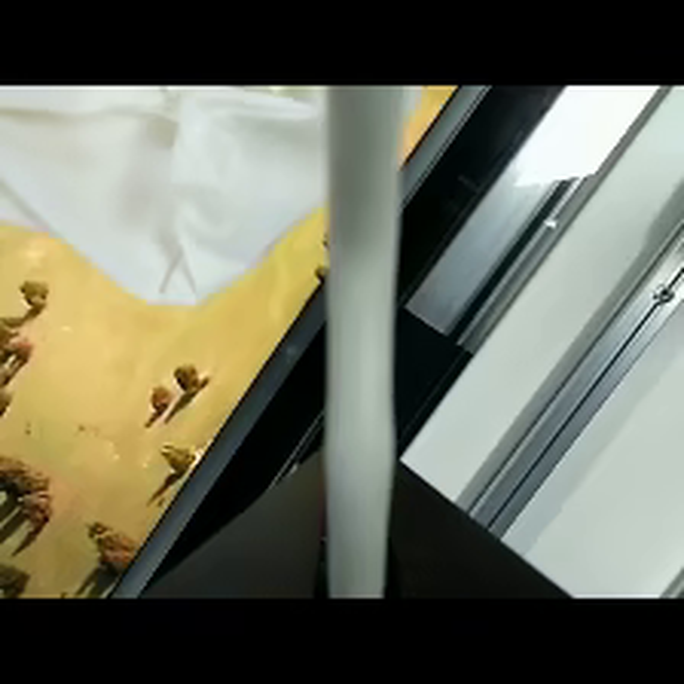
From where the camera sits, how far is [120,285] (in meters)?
0.355

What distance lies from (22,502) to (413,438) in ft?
0.662

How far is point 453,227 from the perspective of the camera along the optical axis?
384mm

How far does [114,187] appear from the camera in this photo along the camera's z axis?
1.134 ft

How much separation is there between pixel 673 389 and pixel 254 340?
22.3 cm

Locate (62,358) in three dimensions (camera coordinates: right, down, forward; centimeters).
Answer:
(-12.5, 0.3, 35.9)

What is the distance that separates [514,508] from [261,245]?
0.191 metres

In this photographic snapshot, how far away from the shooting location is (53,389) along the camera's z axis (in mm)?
361

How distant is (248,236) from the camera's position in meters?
0.355

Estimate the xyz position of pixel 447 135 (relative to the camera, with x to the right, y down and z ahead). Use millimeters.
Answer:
(66, -111, 374)

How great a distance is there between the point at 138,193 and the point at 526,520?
0.262 metres

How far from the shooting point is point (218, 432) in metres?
0.377

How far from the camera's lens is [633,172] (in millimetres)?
381

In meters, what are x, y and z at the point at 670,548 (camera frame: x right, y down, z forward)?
(0.194, 0.108, 0.405)

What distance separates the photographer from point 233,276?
359 mm

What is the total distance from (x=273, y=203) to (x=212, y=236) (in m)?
0.033

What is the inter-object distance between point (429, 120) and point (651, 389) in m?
0.183

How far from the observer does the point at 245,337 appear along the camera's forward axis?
0.371 meters
